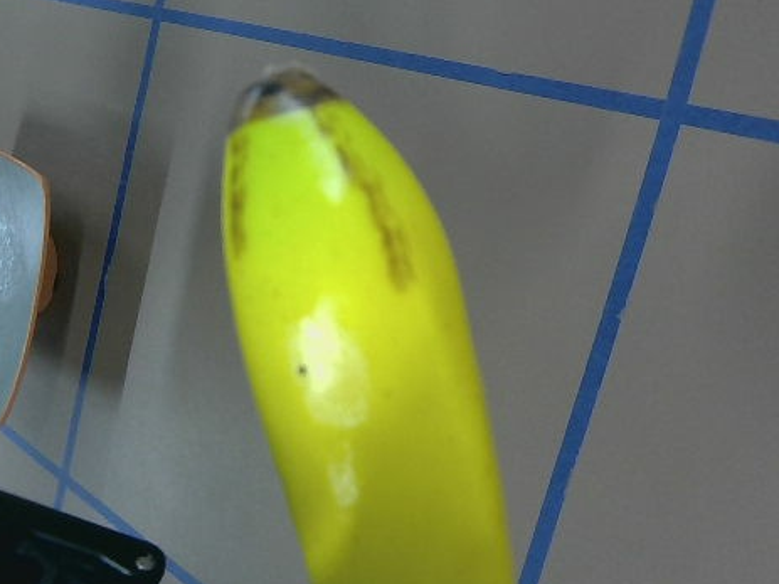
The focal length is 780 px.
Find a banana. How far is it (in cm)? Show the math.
Location: (369, 382)
Opposite edges: (250, 384), (472, 336)
Span in pixels = √((472 − 250)² + (384 − 336)²) = 227 px
True span ≈ 3.9 cm
Depth = focal length × true span / span in pixels = 780 × 3.9 / 227 = 13.4 cm
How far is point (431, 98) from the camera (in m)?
0.46
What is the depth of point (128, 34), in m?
0.63
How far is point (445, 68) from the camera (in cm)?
45.8
